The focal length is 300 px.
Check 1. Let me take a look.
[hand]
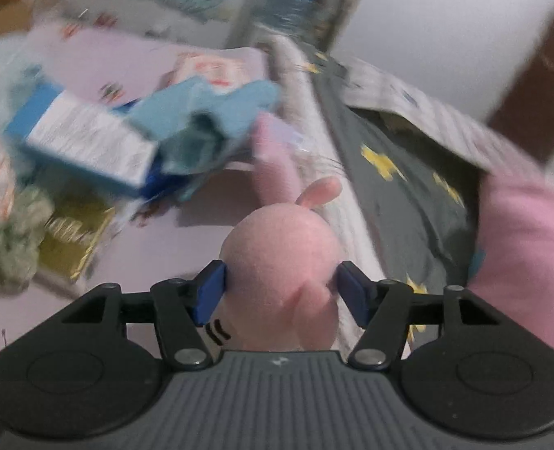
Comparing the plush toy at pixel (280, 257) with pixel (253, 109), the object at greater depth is pixel (253, 109).
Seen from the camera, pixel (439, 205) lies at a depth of 43.6 cm.
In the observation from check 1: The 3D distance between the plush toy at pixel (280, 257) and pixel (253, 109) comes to 17.6 cm.
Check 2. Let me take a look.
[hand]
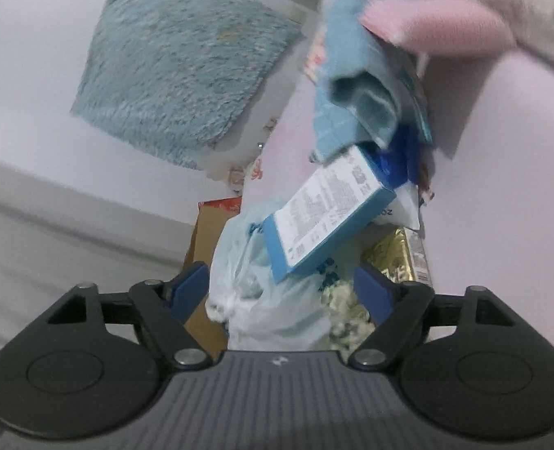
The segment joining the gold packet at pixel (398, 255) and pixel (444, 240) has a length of 3.7 cm.
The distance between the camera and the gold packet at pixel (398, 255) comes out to 21.7 cm.
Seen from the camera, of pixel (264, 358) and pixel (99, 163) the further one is pixel (99, 163).
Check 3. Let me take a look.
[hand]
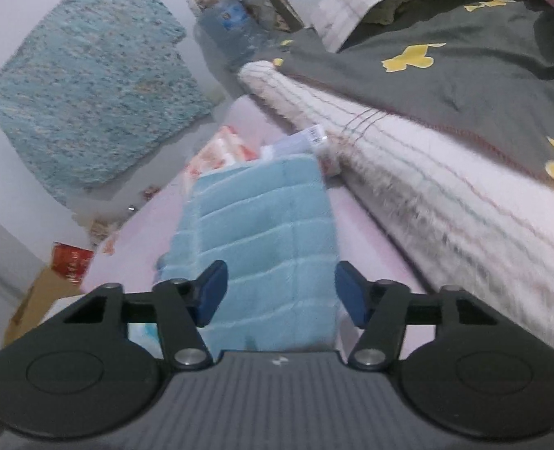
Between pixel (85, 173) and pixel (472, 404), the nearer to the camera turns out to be pixel (472, 404).
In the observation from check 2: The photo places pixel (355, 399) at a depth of 4.8 cm.
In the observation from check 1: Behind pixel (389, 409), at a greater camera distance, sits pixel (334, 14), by 136.6 cm.
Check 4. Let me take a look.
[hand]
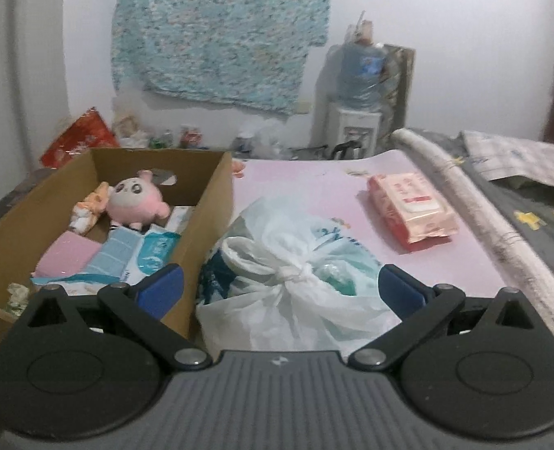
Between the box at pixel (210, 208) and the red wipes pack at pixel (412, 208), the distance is 36.5 cm.
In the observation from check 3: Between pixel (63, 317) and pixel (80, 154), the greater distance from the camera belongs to pixel (80, 154).
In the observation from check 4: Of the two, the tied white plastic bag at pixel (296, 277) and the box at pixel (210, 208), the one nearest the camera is the tied white plastic bag.
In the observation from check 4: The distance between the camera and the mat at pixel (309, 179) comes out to 73.0 cm.
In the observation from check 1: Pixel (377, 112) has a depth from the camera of 51.3 cm.
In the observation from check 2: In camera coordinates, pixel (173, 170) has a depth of 203.4 cm.
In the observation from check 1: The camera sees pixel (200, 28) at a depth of 151.0 cm.
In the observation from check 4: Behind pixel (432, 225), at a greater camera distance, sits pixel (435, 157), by 20.2 cm.
